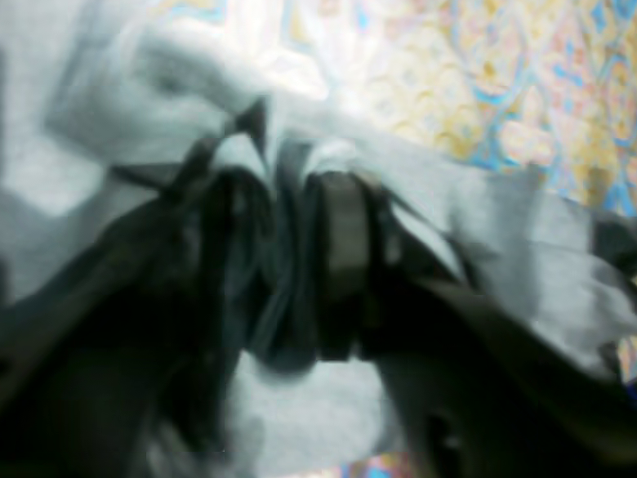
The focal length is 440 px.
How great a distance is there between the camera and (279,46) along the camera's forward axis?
19.4 cm

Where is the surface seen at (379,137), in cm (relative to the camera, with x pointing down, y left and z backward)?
(-5.1, -3.0, -22.4)

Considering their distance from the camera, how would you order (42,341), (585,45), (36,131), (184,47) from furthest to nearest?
(585,45) > (184,47) > (36,131) > (42,341)

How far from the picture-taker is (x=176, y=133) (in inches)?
6.50

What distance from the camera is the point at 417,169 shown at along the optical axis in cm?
22.5

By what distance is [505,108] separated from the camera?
1.112 ft

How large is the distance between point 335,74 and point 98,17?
0.111 metres

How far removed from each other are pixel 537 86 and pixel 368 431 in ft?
1.044

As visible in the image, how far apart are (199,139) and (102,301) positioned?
0.112 metres

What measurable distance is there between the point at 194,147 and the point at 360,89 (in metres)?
0.100

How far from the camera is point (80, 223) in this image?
14.4 centimetres

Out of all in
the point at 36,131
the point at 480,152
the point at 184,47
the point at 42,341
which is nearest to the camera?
the point at 42,341

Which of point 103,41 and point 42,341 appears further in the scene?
point 103,41

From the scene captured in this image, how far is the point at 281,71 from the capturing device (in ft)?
0.641

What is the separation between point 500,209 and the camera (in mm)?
243

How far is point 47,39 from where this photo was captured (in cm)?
13.4

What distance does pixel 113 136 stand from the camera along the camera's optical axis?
0.493 feet

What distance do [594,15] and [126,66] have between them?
0.497 meters

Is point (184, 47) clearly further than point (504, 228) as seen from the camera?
No

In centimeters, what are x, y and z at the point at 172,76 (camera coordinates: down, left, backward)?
(-6.2, 5.5, -16.3)

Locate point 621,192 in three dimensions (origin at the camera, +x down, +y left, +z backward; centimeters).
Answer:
(-5.5, -34.9, -53.7)

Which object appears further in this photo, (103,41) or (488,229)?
(488,229)

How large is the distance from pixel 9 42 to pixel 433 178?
0.186 meters
